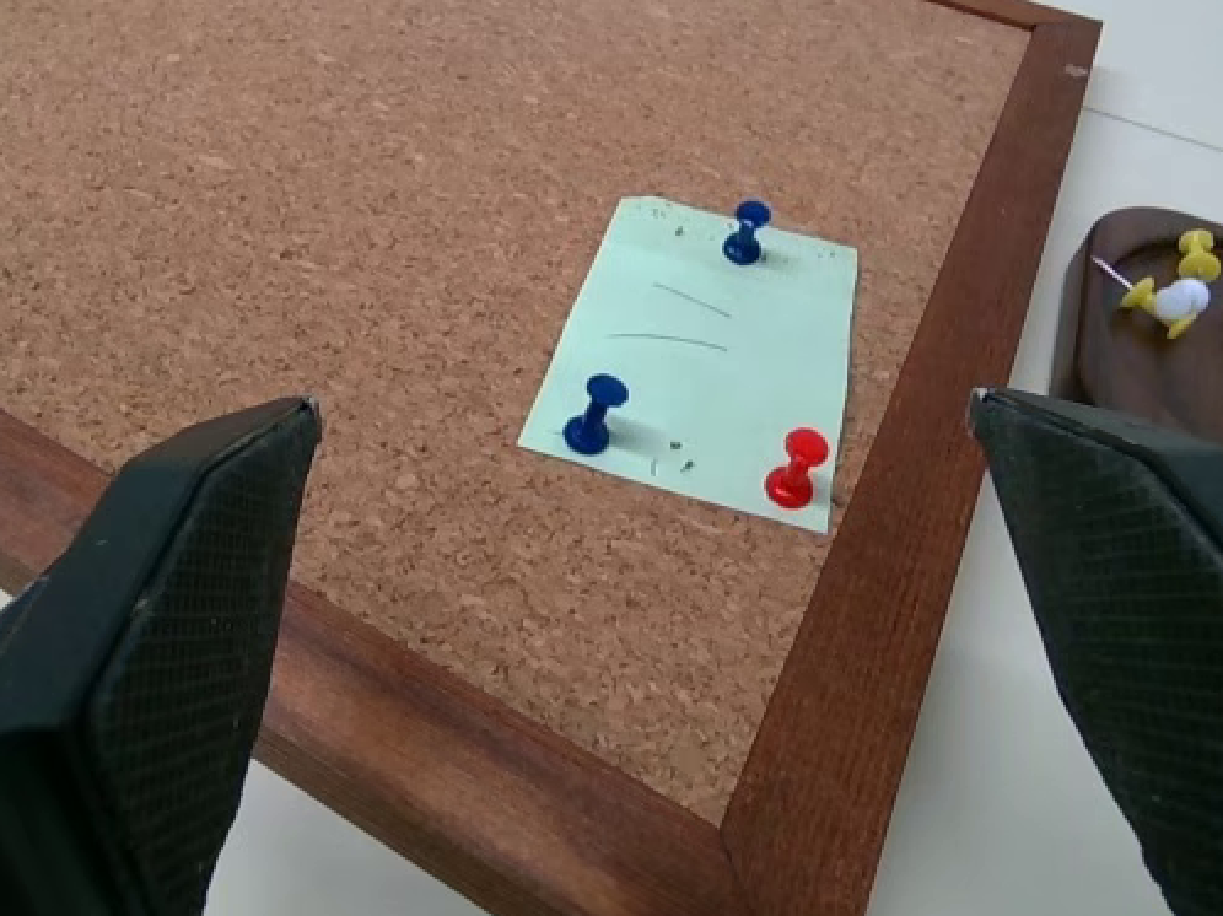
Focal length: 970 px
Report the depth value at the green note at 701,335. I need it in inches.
6.9 in

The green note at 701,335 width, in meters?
0.050 m

